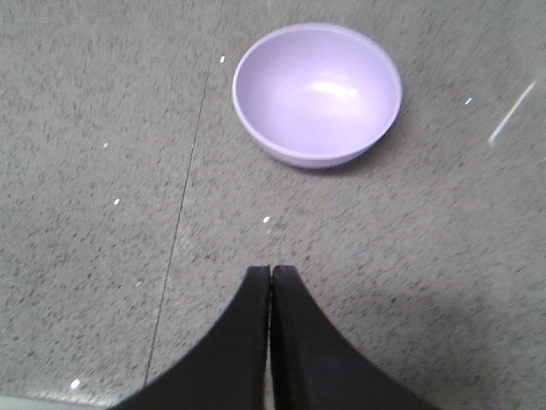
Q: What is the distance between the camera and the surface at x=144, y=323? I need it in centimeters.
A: The depth is 32.5 centimeters.
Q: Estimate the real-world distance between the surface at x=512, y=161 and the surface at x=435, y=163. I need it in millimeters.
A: Best guess: 67 millimeters.
